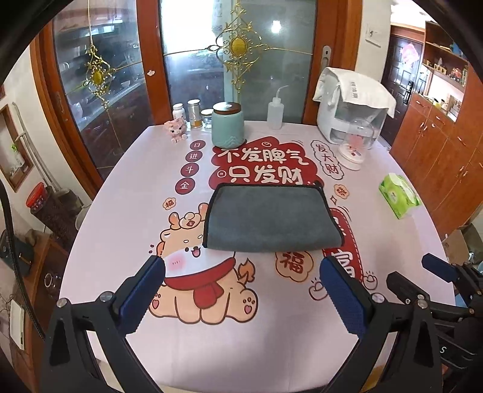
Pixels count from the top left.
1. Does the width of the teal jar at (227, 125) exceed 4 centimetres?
yes
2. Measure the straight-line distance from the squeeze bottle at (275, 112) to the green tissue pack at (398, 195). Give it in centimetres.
approx. 52.2 centimetres
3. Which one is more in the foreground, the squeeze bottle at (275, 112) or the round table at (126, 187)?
the round table
